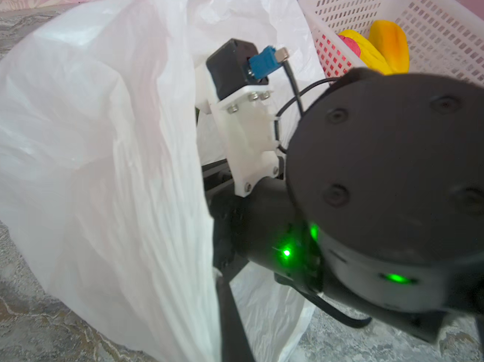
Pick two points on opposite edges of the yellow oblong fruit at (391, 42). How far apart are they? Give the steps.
True span ≈ 9.9 cm
Edge pixels: (374, 21), (409, 65)
Apparent span = √((409 - 374)² + (65 - 21)²) = 56 px
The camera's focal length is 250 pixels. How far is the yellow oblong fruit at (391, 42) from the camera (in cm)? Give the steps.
Depth = focal length × true span / apparent span = 250 × 9.9 / 56 = 44.2 cm
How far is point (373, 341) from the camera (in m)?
0.26
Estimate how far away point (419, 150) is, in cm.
6.5
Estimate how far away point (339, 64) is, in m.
0.34
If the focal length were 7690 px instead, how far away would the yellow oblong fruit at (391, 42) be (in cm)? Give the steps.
Depth = focal length × true span / apparent span = 7690 × 9.9 / 56 = 1359.5 cm
